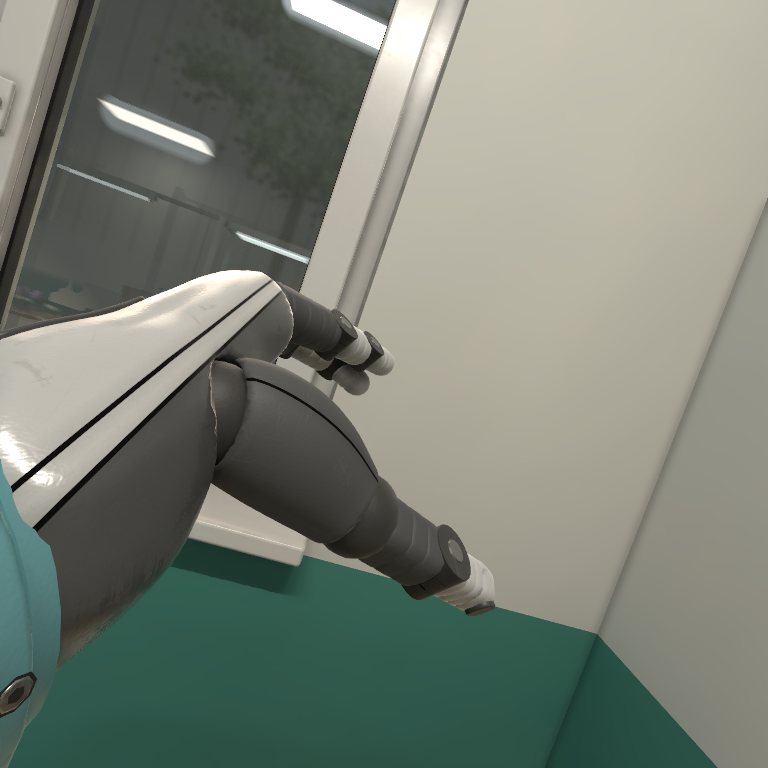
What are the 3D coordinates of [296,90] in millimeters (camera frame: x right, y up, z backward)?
(-459, 1540, -2195)

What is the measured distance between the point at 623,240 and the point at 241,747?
3.233ft

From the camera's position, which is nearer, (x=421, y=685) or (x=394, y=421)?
(x=394, y=421)

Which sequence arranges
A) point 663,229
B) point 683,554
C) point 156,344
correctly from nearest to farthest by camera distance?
point 156,344
point 683,554
point 663,229

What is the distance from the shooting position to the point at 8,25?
1.887ft

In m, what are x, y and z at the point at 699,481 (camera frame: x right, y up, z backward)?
(0.468, -0.145, -0.621)

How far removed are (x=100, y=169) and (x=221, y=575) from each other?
92.90 inches

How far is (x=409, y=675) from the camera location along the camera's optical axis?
67.5cm

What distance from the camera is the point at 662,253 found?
0.654m

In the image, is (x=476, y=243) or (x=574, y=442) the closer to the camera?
(x=476, y=243)

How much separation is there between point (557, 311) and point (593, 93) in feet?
1.052

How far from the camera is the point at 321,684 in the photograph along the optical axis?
65.8cm

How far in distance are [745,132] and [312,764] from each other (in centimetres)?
120.8

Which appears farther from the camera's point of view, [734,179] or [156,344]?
[734,179]

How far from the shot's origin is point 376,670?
0.667 meters

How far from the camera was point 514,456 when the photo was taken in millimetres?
659

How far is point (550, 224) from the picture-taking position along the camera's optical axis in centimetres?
62.9

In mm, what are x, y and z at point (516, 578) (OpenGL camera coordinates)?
(215, -316, -680)

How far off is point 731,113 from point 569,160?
0.274 m

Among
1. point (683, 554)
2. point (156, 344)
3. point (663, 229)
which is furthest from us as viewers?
point (663, 229)

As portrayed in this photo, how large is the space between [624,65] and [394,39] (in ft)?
1.128

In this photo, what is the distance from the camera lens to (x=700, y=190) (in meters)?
0.652

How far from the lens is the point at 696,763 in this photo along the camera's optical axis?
0.507 m
